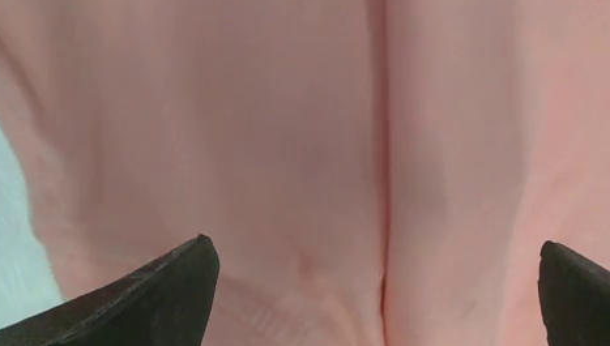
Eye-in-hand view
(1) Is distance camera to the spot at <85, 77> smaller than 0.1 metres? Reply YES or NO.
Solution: NO
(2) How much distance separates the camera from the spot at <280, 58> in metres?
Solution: 0.193 metres
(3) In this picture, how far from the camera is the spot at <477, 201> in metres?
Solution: 0.217 metres
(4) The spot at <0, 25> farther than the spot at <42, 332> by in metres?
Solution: 0.087 metres
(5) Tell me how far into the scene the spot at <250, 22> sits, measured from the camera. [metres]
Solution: 0.189 metres
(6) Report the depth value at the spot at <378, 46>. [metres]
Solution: 0.198 metres
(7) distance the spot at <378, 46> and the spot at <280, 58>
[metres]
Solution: 0.035 metres
